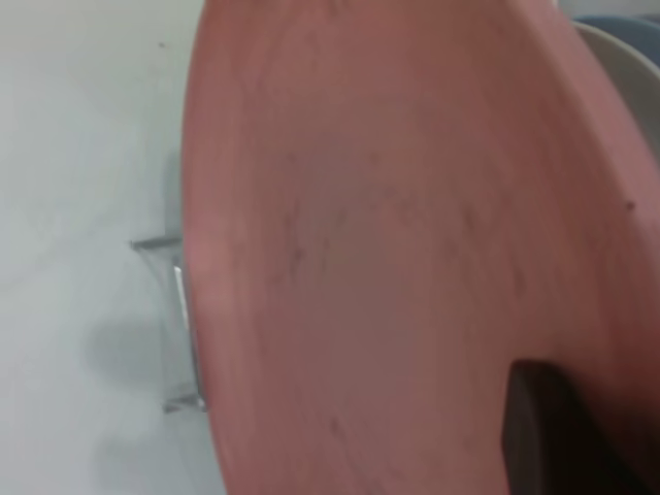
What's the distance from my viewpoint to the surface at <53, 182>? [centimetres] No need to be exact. approx. 33 centimetres
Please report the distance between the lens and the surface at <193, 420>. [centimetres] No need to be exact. approx. 34 centimetres
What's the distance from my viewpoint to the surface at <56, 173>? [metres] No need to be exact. approx. 0.33 metres
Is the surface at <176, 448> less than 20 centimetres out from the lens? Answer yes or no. no
